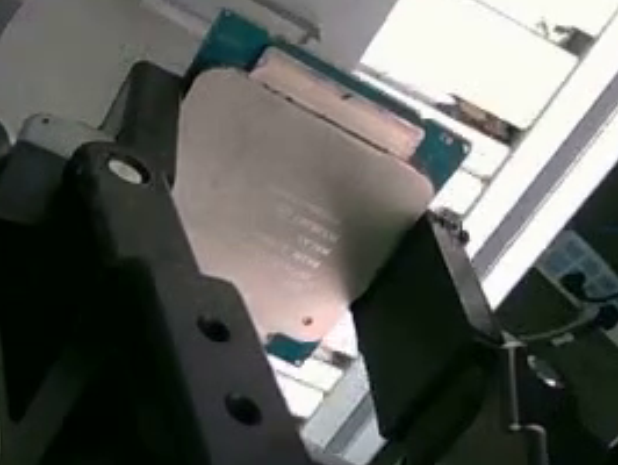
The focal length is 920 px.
[INFO] est. distance the surface at [577, 191] to the surface at [549, 266]: 1.02 metres
[INFO] closer to camera (the surface at [549, 266] vs the surface at [528, 187]): The surface at [528, 187]
[INFO] extra depth of the surface at [384, 24] over the surface at [228, 428]: 0.24 metres
[INFO] less depth (the surface at [105, 54] vs the surface at [205, 233]): The surface at [205, 233]
[INFO] viewer distance to the surface at [577, 191]: 0.35 metres
